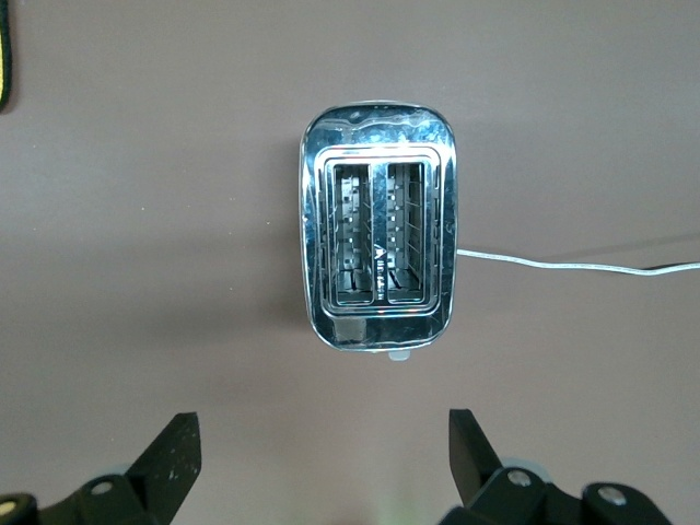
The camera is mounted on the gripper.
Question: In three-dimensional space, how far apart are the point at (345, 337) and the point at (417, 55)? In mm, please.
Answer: 380

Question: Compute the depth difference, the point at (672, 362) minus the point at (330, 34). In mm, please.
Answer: 105

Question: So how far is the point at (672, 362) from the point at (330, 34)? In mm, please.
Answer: 698

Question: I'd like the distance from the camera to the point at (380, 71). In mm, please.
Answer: 555

